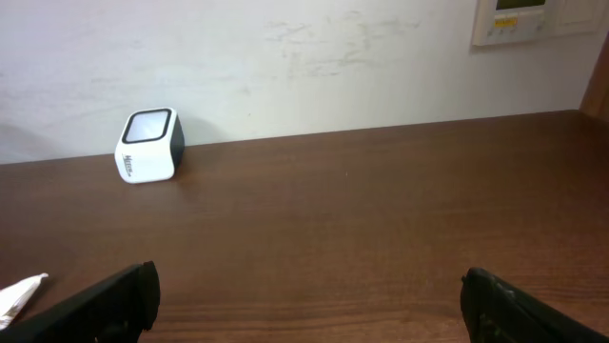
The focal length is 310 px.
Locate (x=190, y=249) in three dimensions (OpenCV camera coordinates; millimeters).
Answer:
(-131, 93, 365)

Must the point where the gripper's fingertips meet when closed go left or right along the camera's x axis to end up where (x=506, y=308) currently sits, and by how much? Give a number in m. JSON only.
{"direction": "right", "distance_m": 0.050}

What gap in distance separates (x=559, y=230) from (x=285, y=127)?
1.486 ft

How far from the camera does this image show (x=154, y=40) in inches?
21.15

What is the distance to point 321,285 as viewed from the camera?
301mm

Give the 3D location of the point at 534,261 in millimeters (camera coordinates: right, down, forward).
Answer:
(229, 90, 301)

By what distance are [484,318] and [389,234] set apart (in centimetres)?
27.8

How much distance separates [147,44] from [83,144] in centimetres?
26.4

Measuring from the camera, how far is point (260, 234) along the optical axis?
1.231 feet

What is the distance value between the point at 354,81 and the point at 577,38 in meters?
0.395

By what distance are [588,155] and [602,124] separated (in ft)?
0.480

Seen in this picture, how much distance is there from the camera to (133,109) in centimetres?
59.9

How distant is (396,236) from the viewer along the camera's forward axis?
35.0 centimetres

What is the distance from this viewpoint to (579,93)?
595mm

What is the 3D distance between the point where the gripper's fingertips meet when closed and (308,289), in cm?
22.0

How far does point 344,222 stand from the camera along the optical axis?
0.380 m

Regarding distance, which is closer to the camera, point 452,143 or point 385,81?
point 452,143

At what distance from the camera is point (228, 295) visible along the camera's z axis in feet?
0.989

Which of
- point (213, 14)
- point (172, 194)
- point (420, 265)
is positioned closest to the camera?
point (420, 265)

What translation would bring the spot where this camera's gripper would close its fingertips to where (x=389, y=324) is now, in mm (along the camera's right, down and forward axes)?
(74, 95, 164)

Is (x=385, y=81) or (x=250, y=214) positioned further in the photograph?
(x=385, y=81)

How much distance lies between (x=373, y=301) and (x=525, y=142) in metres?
0.426

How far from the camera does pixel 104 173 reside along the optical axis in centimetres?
56.1

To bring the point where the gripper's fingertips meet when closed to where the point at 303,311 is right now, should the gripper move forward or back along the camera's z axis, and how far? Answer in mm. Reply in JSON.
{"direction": "forward", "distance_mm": 184}

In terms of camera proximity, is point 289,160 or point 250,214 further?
point 289,160

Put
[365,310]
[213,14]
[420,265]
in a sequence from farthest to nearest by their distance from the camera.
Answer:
[213,14] > [420,265] > [365,310]

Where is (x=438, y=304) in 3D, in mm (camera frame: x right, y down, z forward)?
(120, 118, 271)
